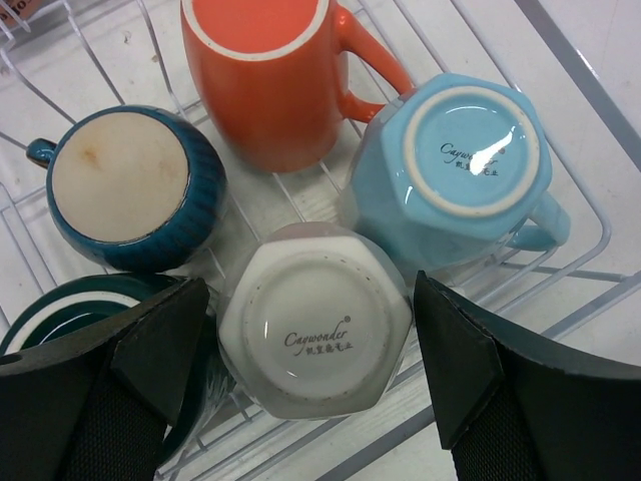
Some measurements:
**Using the cream-white cup near (x=315, y=336) as the anchor, say whether the dark green cup near (x=60, y=311) is right or left of it in the image.**
left

**Imagine someone sliding the cream-white cup near (x=315, y=336) over to the navy cup near (x=125, y=185). Right or left, in the image?**
left

**When the dark green cup near (x=60, y=311) is moved to the navy cup near (x=125, y=185), is the motion up or down in the image?**
up

**Which way — left or right — should the gripper slide to line up with the light blue cup near (x=461, y=170)?**
right

